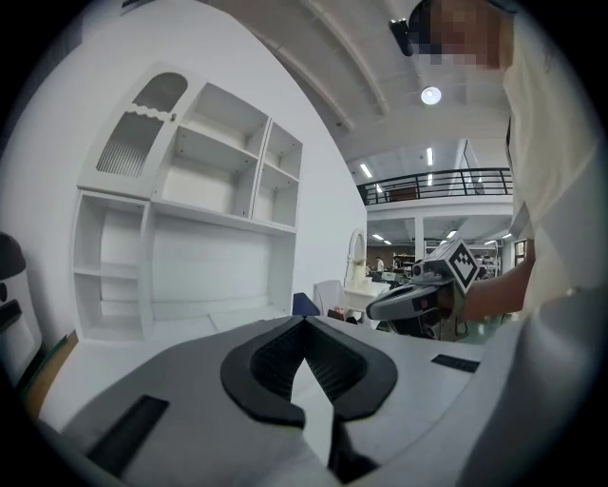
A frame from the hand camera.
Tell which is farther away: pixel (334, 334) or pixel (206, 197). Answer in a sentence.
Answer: Between pixel (206, 197) and pixel (334, 334), the one that lies farther from the camera is pixel (206, 197).
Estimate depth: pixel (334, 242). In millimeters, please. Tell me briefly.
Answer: The scene depth at pixel (334, 242) is 1643 mm.
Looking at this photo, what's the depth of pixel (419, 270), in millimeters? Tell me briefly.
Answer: Pixel (419, 270) appears at a camera distance of 215 mm.
